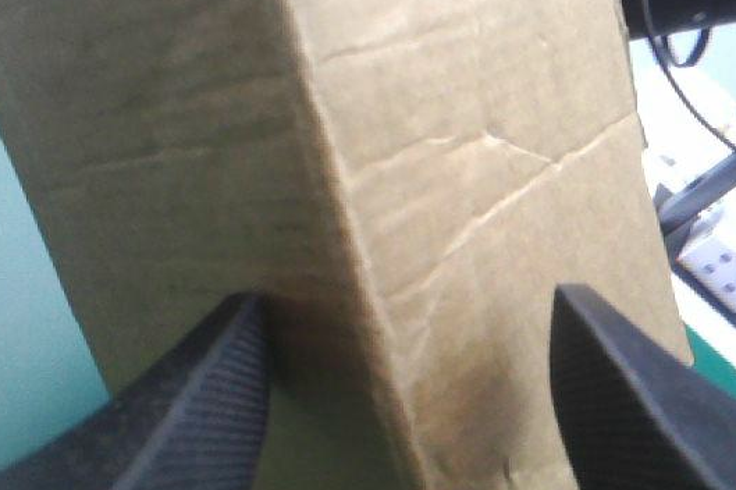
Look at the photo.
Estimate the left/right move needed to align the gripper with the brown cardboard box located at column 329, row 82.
0.5 in to the left.
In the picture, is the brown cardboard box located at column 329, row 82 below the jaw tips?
No.
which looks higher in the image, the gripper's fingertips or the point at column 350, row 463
The gripper's fingertips.
